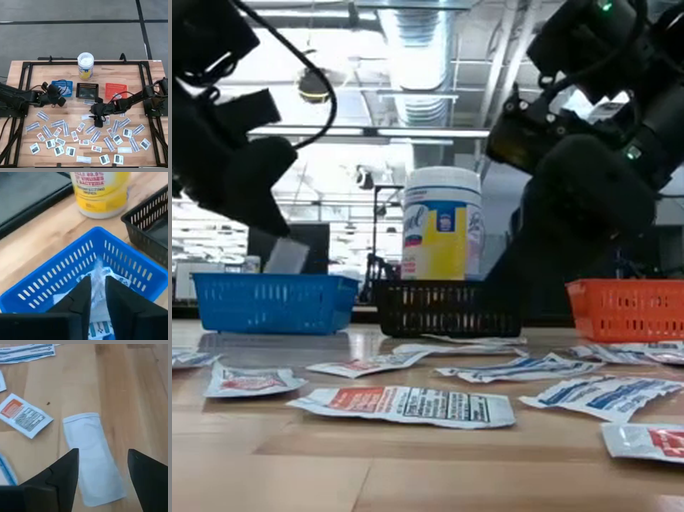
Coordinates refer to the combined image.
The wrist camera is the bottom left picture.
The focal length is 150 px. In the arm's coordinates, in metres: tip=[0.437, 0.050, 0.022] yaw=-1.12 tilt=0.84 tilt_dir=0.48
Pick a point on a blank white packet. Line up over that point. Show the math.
Blank white packet: at (91, 456)
Spot straight below the gripper: (102, 464)
Offset right in the picture ~ -0.009 m
Offset up in the picture ~ 0.007 m
Picture right, in the arm's axes = (cos(yaw), sin(yaw)) = (cos(-1.12), sin(-1.12)) = (0.436, -0.900)
Picture up, in the arm's axes = (-sin(yaw), cos(yaw)) = (0.900, 0.436)
Move = offset right * picture right + offset up * picture up = -0.009 * (0.436, -0.900) + 0.007 * (0.900, 0.436) = (0.002, 0.011) m
Target = tip + move = (0.437, 0.050) + (0.002, 0.011) = (0.439, 0.061) m
Distance to move = sqrt(0.002**2 + 0.011**2) = 0.011 m
Lined up before the move (within 0.02 m)? 0.011 < 0.02, so yes
